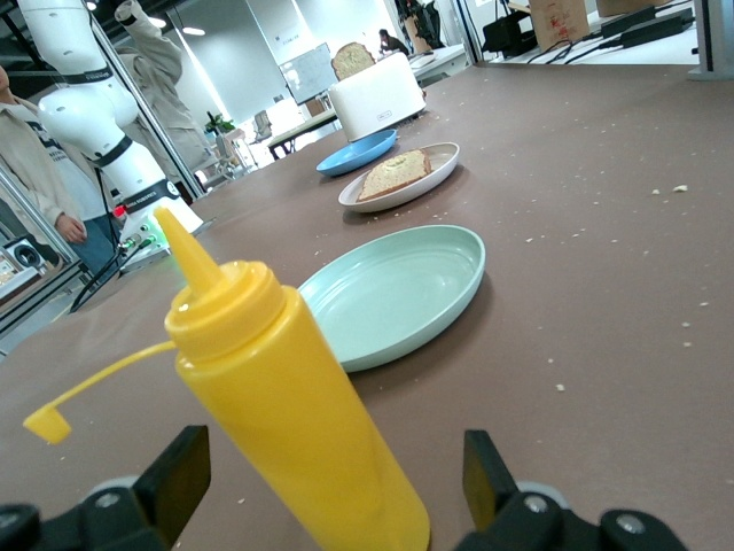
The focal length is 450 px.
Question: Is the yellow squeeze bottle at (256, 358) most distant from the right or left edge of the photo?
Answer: right

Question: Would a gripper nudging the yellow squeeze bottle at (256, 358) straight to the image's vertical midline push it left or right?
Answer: right

